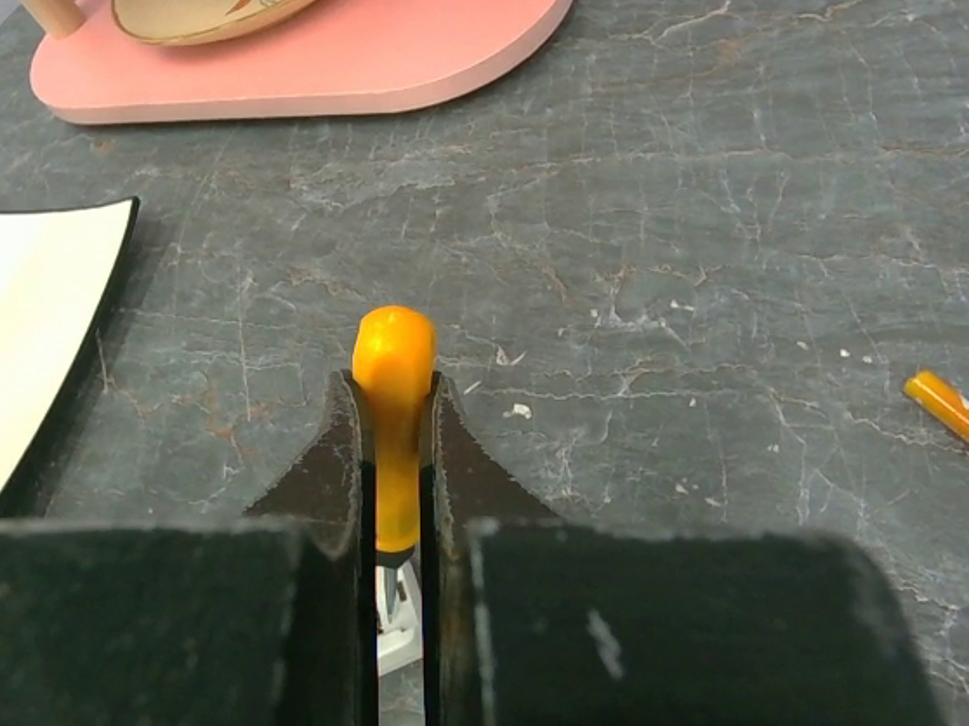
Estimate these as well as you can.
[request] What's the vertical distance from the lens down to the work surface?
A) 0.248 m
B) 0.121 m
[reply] A
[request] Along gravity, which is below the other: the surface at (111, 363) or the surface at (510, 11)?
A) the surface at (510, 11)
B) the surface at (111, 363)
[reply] B
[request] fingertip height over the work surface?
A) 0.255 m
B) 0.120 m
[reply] B
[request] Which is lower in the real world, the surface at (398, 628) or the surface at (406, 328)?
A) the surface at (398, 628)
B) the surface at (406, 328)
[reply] A
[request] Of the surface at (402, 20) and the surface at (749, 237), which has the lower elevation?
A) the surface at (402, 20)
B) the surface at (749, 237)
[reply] B
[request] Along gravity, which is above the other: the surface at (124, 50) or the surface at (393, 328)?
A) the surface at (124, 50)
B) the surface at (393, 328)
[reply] B
